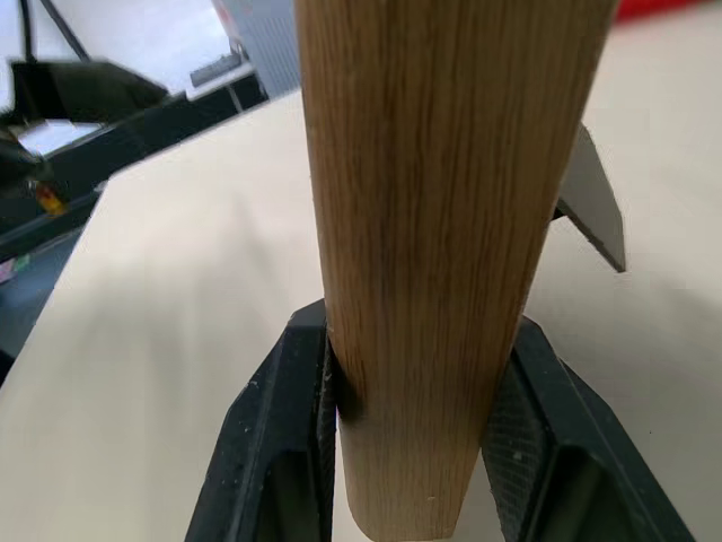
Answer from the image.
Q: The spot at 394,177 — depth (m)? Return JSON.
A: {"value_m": 0.053}
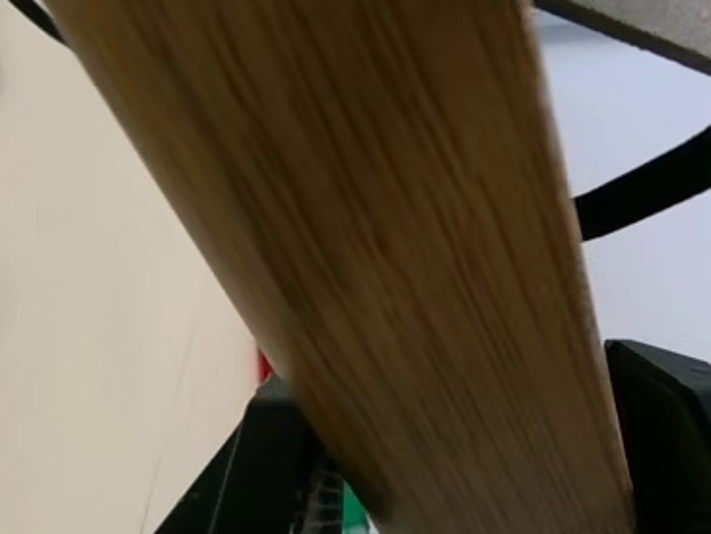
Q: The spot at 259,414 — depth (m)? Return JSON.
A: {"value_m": 0.078}
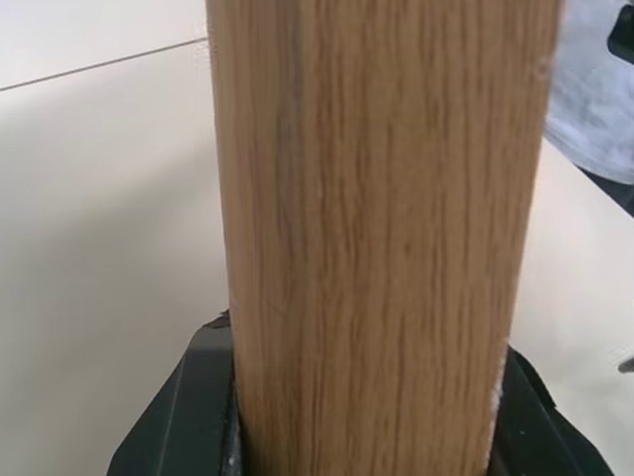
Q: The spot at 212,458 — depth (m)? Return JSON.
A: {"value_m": 0.059}
